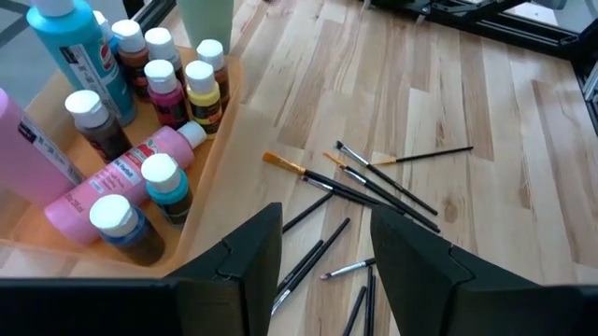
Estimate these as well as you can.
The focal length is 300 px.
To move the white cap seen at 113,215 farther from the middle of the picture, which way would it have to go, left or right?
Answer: left
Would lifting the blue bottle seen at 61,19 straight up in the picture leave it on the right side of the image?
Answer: no
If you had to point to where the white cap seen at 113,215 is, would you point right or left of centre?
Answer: left
